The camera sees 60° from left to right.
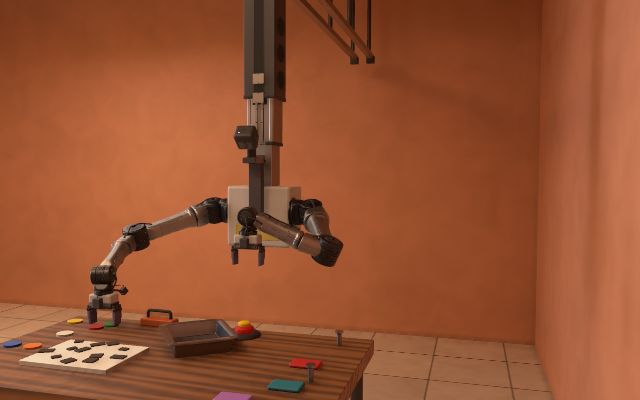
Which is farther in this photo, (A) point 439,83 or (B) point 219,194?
(B) point 219,194

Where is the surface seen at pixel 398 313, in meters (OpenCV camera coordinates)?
(0.704, 1.018, 4.961)

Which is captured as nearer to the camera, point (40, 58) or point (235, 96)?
point (235, 96)

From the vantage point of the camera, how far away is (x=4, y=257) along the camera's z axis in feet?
19.984

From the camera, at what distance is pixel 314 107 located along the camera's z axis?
5.091 meters

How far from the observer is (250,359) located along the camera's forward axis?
1703 millimetres

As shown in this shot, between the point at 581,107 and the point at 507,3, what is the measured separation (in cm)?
216.1

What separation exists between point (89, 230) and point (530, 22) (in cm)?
468.0

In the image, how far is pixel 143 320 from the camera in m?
2.077

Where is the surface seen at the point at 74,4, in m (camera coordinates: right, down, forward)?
(-2.541, -2.024, 5.726)

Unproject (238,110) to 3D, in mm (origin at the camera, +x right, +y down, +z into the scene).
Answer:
(-780, -856, 5291)

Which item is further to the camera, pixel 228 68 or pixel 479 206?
pixel 228 68

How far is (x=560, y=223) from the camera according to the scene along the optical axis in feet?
11.199

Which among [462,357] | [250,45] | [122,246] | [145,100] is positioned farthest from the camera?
[145,100]

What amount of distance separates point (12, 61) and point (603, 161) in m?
5.939

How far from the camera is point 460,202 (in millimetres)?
4780

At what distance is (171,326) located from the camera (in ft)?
6.269

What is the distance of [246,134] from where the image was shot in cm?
227.4

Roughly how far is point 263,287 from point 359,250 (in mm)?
1011

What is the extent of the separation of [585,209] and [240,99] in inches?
136.27

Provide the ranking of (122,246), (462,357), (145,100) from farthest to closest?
(145,100), (462,357), (122,246)

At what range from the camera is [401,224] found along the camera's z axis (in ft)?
16.149

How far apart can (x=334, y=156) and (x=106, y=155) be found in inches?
95.17
